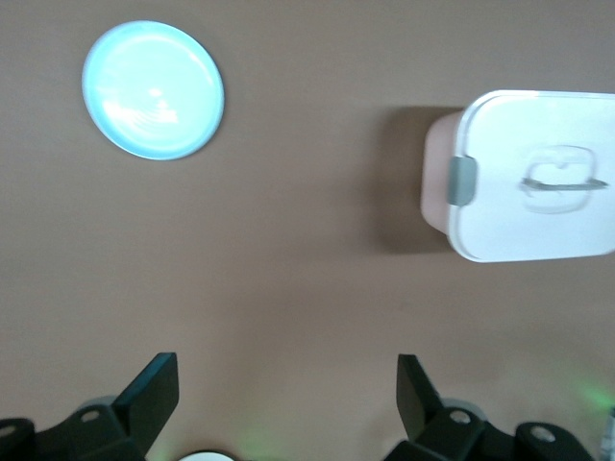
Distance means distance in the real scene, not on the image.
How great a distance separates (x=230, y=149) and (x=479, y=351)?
634 millimetres

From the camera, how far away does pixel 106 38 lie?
0.498 metres

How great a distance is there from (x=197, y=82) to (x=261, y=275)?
1.042 feet

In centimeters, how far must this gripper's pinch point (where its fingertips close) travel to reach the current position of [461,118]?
44.3

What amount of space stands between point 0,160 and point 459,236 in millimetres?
653

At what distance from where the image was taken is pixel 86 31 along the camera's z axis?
1.658ft

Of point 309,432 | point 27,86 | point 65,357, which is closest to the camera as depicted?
point 27,86

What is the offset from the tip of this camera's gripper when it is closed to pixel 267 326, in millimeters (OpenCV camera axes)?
(-66, 100, 495)

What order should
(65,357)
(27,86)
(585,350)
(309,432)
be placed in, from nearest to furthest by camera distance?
(27,86) < (65,357) < (309,432) < (585,350)

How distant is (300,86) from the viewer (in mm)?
577

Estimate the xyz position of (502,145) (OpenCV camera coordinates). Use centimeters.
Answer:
(25.8, -12.0, 49.9)

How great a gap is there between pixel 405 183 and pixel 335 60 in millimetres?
233

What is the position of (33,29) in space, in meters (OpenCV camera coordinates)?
(-0.370, -0.274, 0.494)

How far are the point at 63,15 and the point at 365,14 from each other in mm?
425

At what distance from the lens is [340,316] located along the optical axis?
683 mm

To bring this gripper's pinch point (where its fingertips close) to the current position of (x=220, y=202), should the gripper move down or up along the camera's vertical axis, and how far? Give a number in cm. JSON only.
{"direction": "up", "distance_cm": 11.4}

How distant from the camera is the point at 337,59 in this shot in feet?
1.897

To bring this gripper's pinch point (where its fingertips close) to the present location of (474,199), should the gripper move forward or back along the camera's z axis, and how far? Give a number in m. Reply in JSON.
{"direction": "forward", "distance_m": 0.343}

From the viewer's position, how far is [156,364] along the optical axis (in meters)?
0.138

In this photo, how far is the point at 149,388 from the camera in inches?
4.88

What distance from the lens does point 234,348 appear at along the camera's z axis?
0.657m

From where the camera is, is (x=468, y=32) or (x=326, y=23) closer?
(x=326, y=23)

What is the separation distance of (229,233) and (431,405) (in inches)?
20.66

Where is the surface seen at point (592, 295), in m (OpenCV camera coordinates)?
(0.606, 0.131, 0.793)

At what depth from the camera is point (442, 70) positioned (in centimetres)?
61.4

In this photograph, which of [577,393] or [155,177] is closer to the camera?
[155,177]
